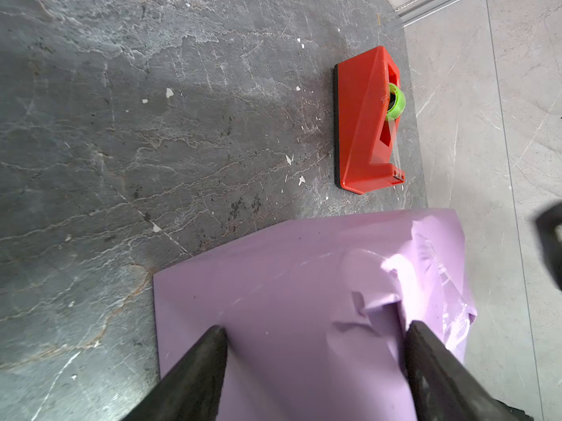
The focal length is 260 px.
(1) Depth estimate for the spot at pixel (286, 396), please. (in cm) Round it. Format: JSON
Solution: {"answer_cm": 8}
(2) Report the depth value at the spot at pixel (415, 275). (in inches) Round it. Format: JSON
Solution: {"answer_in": 4}
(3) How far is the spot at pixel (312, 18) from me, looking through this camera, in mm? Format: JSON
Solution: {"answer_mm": 295}
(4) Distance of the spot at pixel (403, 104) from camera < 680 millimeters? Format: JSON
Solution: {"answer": true}
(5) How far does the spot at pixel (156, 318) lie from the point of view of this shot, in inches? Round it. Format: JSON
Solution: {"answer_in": 6}
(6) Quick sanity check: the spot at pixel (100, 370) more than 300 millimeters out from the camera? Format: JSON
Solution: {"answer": false}
